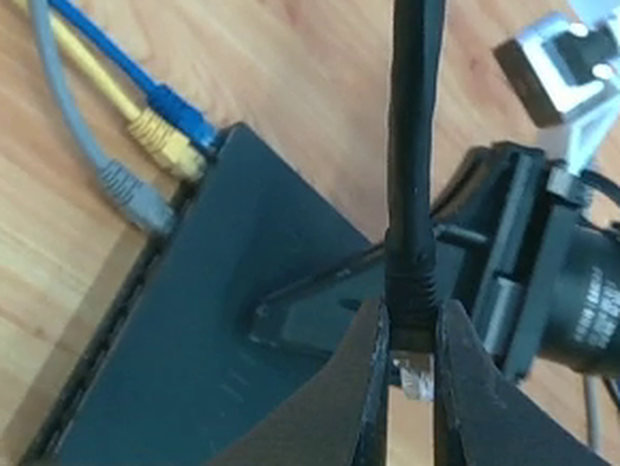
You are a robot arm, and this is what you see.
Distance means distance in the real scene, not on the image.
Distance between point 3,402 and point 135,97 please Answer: 13.1 cm
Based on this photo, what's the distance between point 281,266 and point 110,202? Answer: 7.3 cm
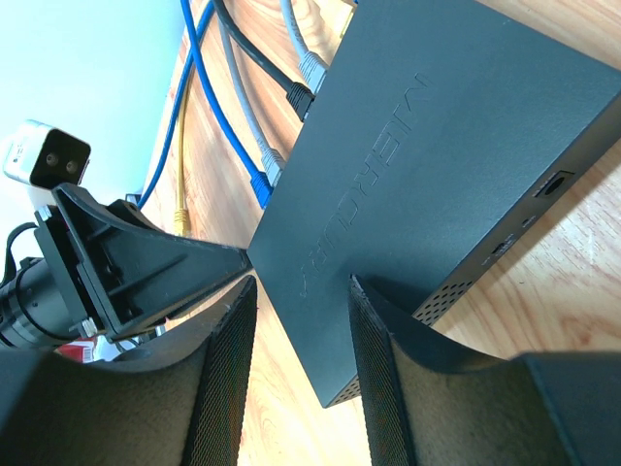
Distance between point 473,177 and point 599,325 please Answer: 5.6 cm
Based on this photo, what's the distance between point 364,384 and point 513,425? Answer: 7.4 cm
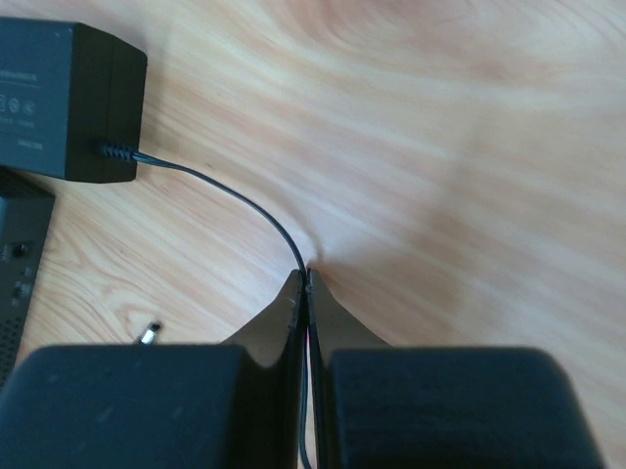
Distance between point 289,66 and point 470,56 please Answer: 6.5 cm
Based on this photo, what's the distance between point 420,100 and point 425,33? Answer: 2.2 cm
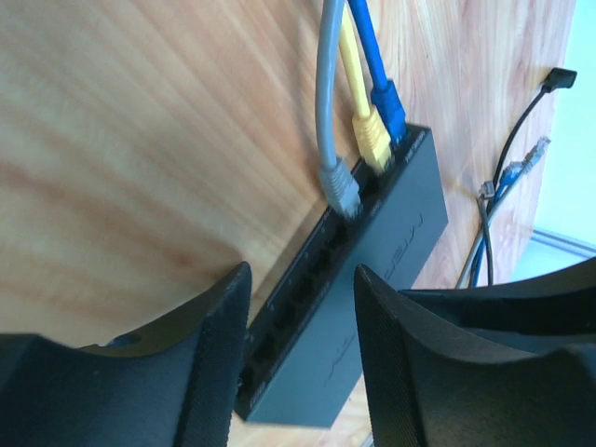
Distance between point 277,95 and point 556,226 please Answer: 94.1 cm
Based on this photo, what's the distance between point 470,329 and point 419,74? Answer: 14.0 cm
